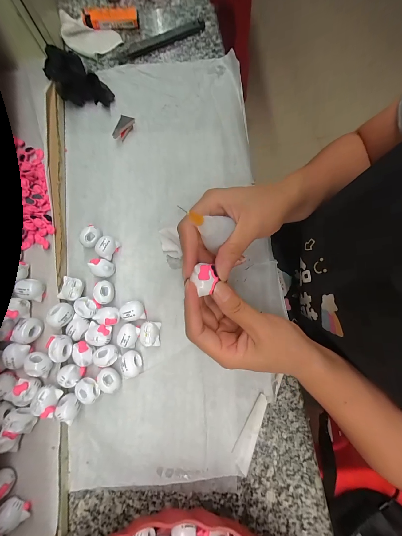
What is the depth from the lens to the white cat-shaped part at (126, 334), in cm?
23.7
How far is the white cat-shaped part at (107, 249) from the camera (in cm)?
25.7
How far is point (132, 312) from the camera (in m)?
0.23
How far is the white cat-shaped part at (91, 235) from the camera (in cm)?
25.9
